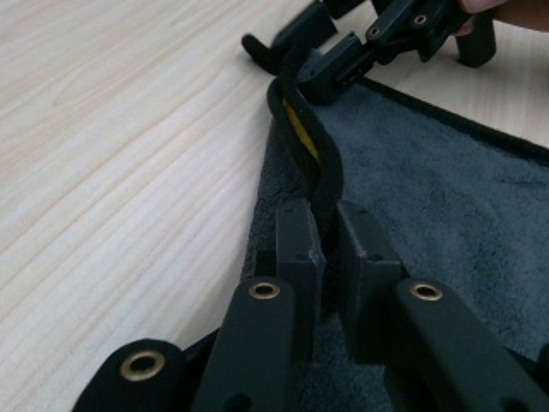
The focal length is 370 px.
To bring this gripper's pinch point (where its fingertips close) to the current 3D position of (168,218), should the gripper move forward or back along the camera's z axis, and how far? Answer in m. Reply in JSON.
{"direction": "forward", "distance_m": 0.055}

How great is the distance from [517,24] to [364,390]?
0.239 meters

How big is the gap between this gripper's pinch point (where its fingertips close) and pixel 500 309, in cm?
8.8

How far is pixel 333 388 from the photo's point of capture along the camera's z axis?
0.110 metres

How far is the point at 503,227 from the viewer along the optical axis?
17.2 cm

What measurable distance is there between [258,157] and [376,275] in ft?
0.422

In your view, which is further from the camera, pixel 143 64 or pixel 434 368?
pixel 143 64

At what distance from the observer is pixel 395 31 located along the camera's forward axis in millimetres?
181

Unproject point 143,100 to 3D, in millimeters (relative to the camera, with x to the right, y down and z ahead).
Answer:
(-74, -60, 213)

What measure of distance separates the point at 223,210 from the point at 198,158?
0.114 feet

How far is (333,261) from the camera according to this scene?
0.318ft

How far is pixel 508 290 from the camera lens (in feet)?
0.491

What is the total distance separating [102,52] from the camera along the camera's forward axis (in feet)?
0.774

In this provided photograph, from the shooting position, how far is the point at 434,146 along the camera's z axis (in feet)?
0.663

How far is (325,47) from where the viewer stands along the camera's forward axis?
0.841ft

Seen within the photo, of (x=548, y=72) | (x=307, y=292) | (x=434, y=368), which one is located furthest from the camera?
(x=548, y=72)

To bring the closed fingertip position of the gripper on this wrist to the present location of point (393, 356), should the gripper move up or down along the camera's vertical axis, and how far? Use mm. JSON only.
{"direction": "down", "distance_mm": 22}

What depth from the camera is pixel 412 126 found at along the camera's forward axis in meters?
0.211

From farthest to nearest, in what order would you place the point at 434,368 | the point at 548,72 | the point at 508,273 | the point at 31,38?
1. the point at 548,72
2. the point at 31,38
3. the point at 508,273
4. the point at 434,368

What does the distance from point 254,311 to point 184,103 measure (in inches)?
6.84

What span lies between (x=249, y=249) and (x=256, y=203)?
0.025 m

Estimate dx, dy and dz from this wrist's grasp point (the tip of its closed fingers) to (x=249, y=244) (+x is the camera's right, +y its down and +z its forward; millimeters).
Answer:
(-24, 9, 47)

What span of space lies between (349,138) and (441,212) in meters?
0.062

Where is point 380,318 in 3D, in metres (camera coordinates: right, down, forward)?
(0.022, 0.024, 0.077)

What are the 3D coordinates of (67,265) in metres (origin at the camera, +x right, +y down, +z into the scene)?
(-0.083, 0.024, 0.152)

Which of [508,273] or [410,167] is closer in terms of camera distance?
[508,273]
